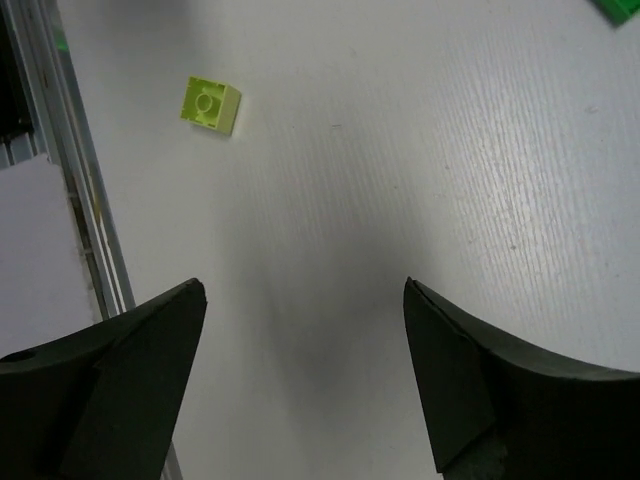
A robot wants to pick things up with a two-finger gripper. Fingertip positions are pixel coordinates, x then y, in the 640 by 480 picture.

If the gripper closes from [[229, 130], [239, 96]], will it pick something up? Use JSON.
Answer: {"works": false, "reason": "too_narrow"}

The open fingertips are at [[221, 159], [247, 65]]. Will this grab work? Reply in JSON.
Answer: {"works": true}

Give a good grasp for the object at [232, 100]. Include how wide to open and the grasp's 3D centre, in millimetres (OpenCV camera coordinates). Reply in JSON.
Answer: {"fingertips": [[196, 141], [240, 72]], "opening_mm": 59, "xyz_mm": [-74, -100, 283]}

